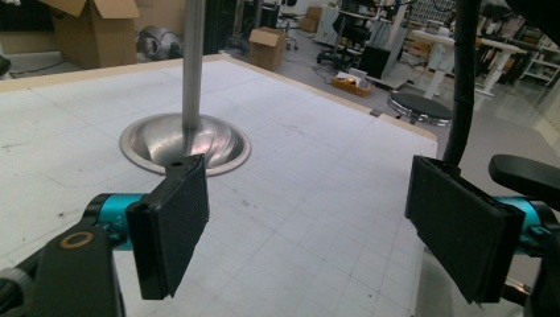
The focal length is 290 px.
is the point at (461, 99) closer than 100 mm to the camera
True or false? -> False
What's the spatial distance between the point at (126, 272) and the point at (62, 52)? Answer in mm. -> 2638 mm
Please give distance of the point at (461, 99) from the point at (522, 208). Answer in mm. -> 246 mm
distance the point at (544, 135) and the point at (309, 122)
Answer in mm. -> 3902 mm
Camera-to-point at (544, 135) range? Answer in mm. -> 3123 mm
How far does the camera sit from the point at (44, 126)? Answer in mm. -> 314 mm
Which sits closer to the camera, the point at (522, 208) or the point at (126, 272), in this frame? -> The point at (522, 208)
